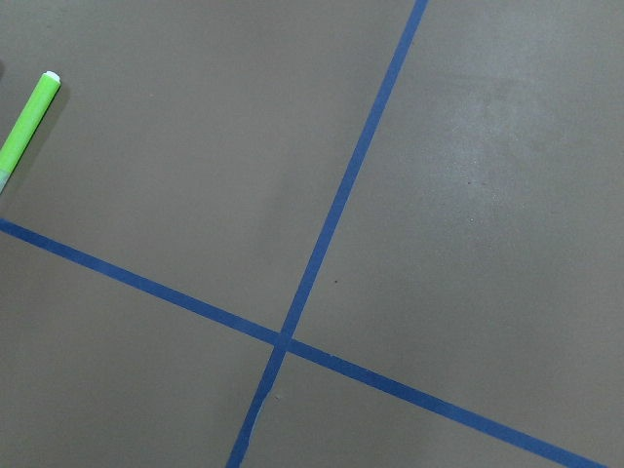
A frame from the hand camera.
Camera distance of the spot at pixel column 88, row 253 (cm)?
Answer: 37.4 centimeters
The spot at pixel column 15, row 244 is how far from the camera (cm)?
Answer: 38.3 centimeters
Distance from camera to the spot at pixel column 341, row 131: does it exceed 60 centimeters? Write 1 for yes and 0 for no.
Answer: 0
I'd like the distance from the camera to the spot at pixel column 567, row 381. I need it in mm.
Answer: 317 millimeters
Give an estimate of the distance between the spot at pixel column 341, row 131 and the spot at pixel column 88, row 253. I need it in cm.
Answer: 23.5 centimeters
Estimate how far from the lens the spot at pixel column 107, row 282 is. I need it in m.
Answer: 0.367 meters
